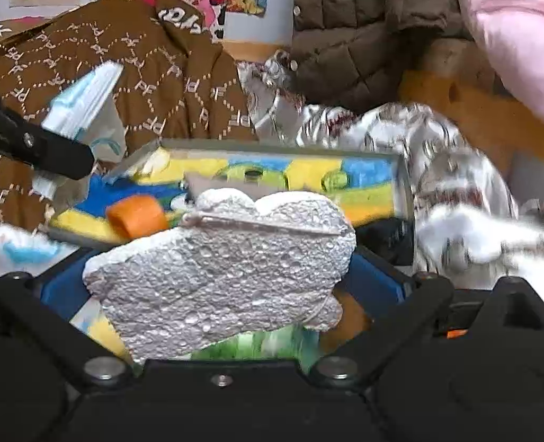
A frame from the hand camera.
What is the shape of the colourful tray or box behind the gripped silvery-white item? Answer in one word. Rectangular
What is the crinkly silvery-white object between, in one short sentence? It is between the two jaws of the gripper.
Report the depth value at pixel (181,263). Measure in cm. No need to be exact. 11
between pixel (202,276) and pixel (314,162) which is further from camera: pixel (314,162)
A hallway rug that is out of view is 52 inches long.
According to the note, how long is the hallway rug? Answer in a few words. 52 inches
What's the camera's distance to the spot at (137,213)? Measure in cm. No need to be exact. 35
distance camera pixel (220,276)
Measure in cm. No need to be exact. 12
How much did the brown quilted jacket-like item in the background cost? The photo can't show what it cost, so I can't tell.
